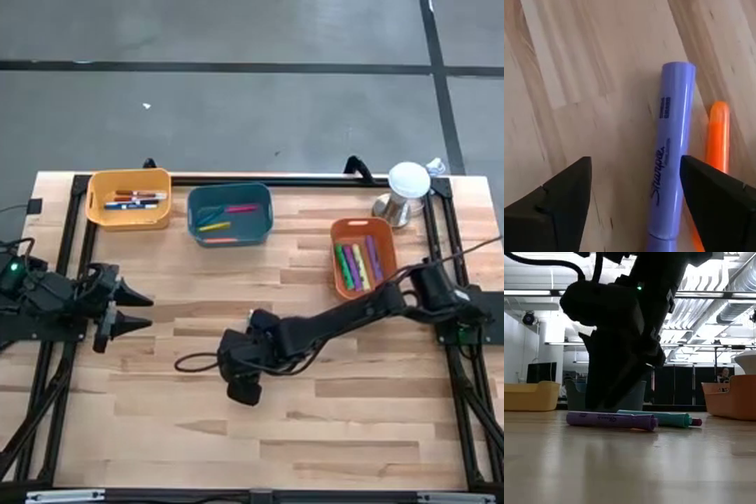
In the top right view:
gap between jaw tips and the purple marker at 669,153? No need to be exact. Don't use digits. Two centimetres
